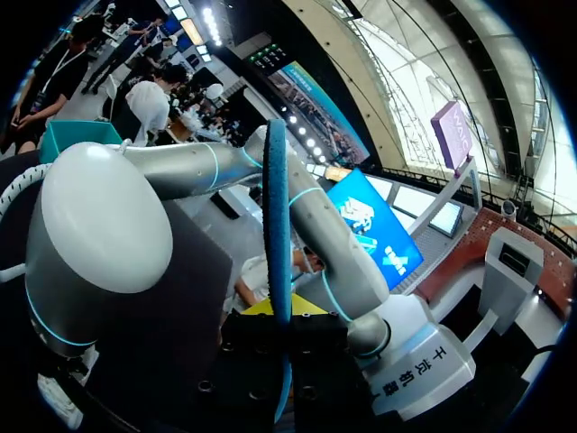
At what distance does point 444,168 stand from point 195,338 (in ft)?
18.162

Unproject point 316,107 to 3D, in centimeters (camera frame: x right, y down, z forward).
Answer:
(94.0, -354.5, 519.5)

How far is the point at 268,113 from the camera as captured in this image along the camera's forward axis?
216.63 inches

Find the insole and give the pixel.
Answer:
[276, 207]

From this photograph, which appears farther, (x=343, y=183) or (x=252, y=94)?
(x=252, y=94)

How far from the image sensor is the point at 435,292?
162.6 centimetres

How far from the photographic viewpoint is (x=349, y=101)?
15.854ft

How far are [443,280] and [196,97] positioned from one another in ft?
21.329

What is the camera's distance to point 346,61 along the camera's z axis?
3.755 metres

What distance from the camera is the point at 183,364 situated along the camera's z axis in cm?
35.9

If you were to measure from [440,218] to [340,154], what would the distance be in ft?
12.636

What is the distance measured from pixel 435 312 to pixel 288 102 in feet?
20.564

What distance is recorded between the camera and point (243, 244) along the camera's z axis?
338.1cm

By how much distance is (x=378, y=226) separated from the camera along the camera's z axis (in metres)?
1.464

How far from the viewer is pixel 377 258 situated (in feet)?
4.822

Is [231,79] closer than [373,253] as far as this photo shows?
No

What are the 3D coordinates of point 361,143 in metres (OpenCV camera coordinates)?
(2.349, -2.407, 5.311)

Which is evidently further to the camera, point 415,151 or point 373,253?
point 415,151
